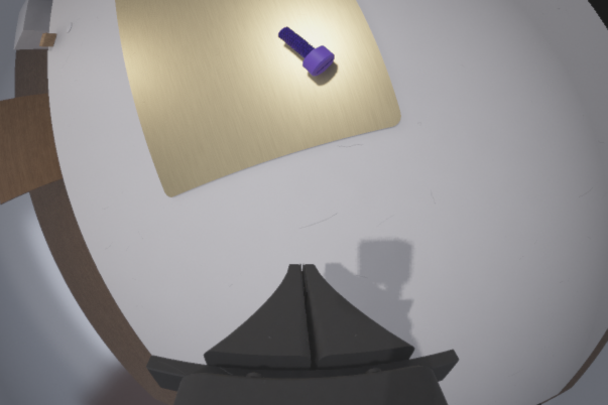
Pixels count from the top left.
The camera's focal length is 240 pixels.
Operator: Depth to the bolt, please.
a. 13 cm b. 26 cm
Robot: a. 13 cm
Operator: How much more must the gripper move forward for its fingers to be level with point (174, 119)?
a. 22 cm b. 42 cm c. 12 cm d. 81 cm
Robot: c. 12 cm
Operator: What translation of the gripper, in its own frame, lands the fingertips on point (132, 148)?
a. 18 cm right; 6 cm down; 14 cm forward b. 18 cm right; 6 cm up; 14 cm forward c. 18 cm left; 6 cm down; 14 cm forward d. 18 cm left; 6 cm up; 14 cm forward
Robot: d. 18 cm left; 6 cm up; 14 cm forward
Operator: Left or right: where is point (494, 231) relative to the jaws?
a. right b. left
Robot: a. right
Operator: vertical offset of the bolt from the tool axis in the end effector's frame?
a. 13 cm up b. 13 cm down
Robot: a. 13 cm up
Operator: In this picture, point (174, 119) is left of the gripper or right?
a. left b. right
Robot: a. left
